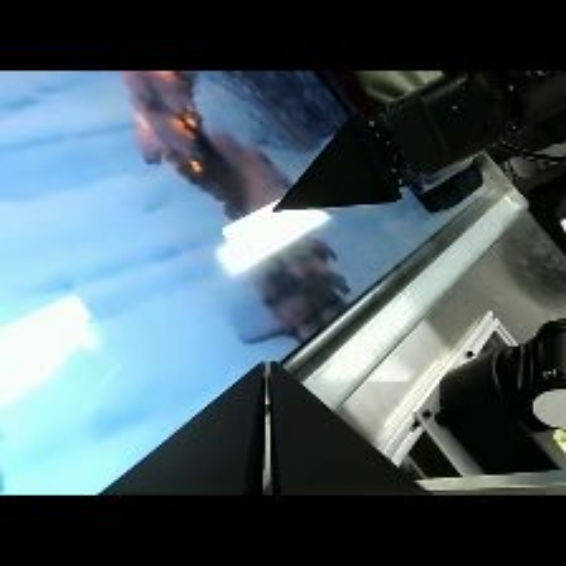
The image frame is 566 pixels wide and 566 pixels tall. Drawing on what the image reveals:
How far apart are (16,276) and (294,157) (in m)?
0.37

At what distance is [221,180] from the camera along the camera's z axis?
2.032 ft

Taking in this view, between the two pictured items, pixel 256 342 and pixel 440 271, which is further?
pixel 440 271

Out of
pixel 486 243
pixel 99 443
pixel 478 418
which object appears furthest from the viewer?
pixel 486 243

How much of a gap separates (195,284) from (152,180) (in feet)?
0.36

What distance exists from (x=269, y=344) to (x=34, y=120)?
28.4 centimetres

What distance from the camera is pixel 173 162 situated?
0.59 metres

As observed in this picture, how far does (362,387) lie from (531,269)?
45.8cm

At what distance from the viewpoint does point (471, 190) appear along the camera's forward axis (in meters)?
0.89

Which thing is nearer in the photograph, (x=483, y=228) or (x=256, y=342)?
(x=256, y=342)

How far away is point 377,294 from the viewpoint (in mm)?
684

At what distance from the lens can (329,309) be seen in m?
0.63

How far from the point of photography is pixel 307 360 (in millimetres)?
577

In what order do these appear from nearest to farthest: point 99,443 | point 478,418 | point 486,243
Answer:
1. point 99,443
2. point 478,418
3. point 486,243

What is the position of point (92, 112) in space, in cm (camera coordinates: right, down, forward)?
(-15.9, -16.7, 56.2)

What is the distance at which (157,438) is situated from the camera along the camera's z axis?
1.486ft

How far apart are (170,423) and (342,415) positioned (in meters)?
0.17

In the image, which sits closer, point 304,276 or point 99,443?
point 99,443

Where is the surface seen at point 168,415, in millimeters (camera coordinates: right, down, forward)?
(-73, 94, 464)

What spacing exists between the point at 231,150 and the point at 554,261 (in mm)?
599

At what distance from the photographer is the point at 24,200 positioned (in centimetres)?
47.7

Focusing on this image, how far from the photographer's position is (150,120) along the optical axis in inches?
23.58

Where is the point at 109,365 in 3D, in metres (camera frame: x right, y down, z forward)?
(-0.115, 0.054, 0.456)
